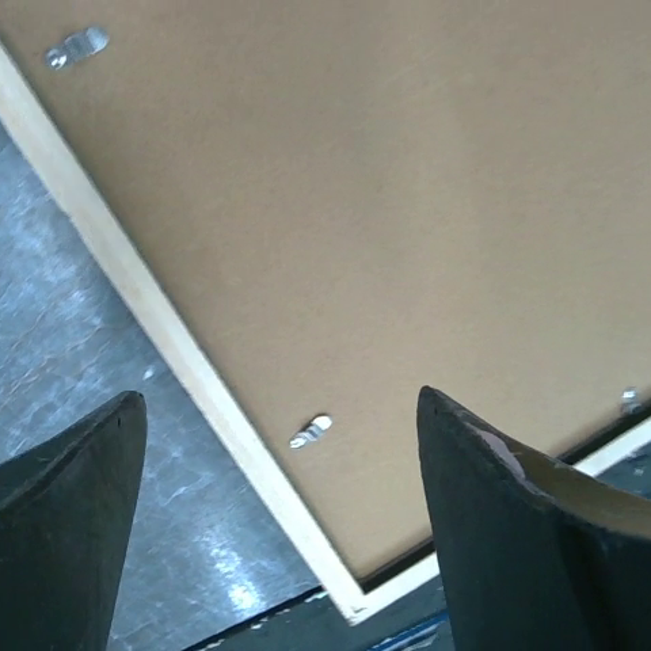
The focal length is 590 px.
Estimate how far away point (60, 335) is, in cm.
24.7
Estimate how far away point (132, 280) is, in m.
0.244
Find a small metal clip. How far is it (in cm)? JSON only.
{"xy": [84, 44], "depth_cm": 21.3}
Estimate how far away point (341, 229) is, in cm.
26.2
